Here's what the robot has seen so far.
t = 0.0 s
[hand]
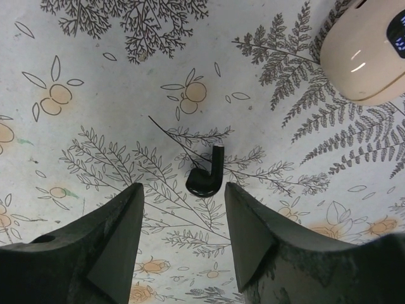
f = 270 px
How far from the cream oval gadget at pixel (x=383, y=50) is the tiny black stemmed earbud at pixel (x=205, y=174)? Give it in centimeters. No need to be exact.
10 cm
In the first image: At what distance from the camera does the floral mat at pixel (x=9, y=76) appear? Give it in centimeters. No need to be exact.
11 cm
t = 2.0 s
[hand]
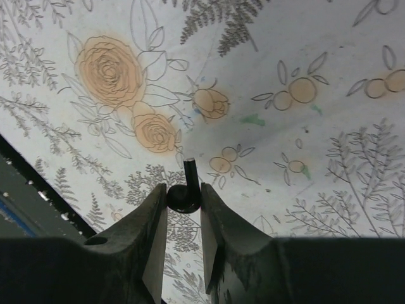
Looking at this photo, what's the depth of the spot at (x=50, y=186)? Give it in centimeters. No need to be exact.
22 cm
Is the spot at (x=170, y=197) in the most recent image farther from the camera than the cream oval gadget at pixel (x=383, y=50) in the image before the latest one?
yes
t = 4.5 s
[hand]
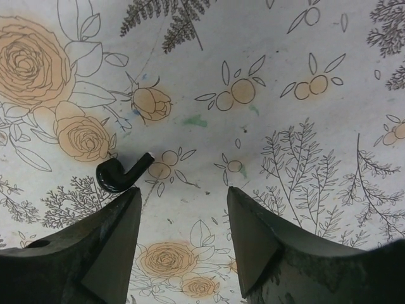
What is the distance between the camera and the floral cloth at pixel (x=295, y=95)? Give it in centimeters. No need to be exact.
14 cm
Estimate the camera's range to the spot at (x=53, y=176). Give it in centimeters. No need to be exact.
14 cm
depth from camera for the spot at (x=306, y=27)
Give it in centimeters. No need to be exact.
12 cm
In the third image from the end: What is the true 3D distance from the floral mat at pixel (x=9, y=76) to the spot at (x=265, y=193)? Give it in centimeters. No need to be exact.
15 cm
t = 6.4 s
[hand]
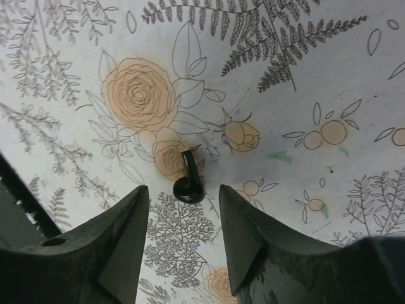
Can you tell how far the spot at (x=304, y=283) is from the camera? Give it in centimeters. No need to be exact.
5 cm
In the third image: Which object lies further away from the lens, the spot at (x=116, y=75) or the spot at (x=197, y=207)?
the spot at (x=197, y=207)
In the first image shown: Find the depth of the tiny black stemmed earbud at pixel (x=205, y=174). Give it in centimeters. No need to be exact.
15 cm
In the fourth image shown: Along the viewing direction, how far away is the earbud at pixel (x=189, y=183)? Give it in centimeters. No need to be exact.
16 cm
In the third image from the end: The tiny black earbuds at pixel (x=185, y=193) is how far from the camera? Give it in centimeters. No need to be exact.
14 cm
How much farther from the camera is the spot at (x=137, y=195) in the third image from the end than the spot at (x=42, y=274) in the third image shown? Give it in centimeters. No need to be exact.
15 cm
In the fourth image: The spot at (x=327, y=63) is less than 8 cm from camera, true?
no
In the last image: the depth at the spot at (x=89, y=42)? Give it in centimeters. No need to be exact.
13 cm
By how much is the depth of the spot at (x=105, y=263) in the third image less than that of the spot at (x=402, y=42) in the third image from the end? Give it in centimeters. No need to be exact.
3 cm
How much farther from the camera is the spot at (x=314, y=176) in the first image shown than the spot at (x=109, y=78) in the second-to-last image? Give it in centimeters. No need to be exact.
5 cm
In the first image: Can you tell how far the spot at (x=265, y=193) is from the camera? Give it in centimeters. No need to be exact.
17 cm
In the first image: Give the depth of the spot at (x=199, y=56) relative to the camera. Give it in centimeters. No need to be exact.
12 cm
